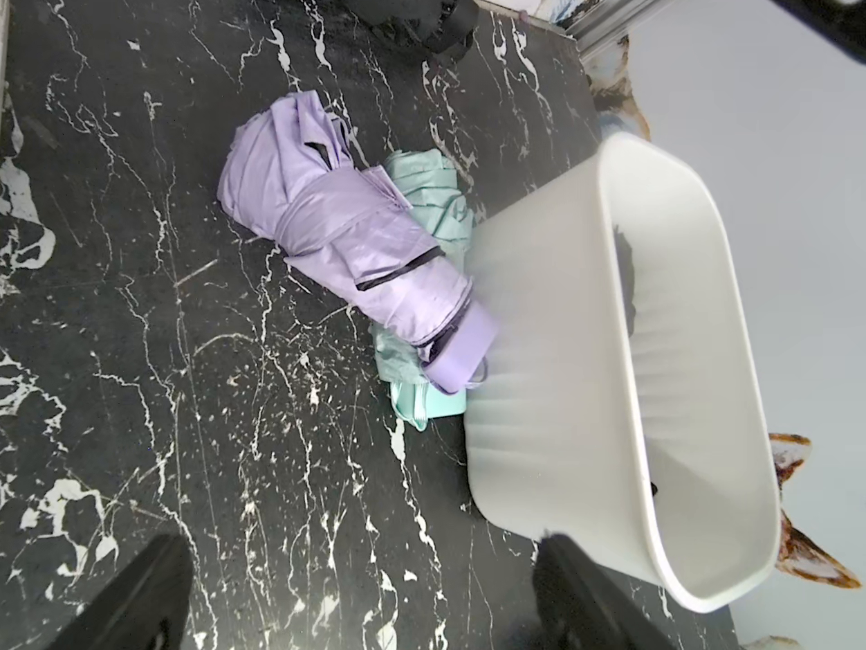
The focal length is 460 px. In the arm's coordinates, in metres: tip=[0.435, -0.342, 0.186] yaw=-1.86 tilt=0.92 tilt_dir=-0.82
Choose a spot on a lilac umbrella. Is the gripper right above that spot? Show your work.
Lilac umbrella: pixel (295, 192)
Where the gripper would land: (178, 491)
Gap right in the image: about 0.029 m
Gap up in the image: about 0.137 m
Image right, in the arm's axes = (cos(yaw), sin(yaw)) = (cos(-1.86), sin(-1.86)) = (-0.285, -0.958)
Image up, in the arm's axes = (-sin(yaw), cos(yaw)) = (0.958, -0.285)
Move = gap right * image right + gap up * image up = 0.029 * (-0.285, -0.958) + 0.137 * (0.958, -0.285) = (0.123, -0.067) m
Goal = tip + move = (0.435, -0.342) + (0.123, -0.067) = (0.558, -0.409) m
Length of the move = sqrt(0.123^2 + (-0.067)^2) = 0.140 m
Lined up (within 0.02 m)? 0.140 >= 0.02, so no
